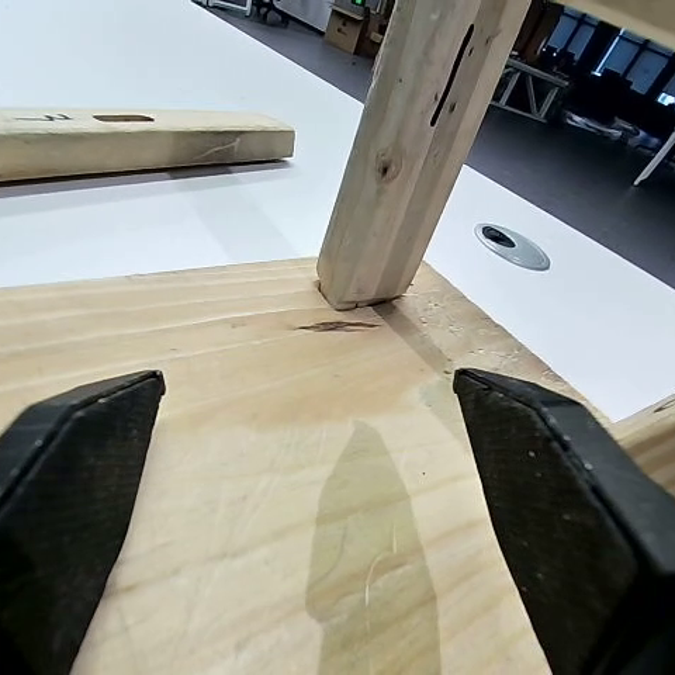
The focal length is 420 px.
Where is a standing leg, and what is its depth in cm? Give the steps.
Position in the image: (418, 139)
Opposite edges: (359, 126), (461, 165)
Span in pixels = sqrt((461 - 359)^2 + (165 - 126)^2) = 109 px
Real span: about 3.7 cm
Distance = focal length * real span / span in pixels = 420 * 3.7 / 109 = 14.3 cm
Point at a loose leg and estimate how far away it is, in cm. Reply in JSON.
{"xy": [72, 139], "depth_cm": 18.5}
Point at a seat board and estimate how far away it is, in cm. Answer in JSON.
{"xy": [255, 408], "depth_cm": 12.3}
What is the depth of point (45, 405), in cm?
6.9
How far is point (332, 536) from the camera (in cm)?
10.3
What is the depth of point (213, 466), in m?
0.107
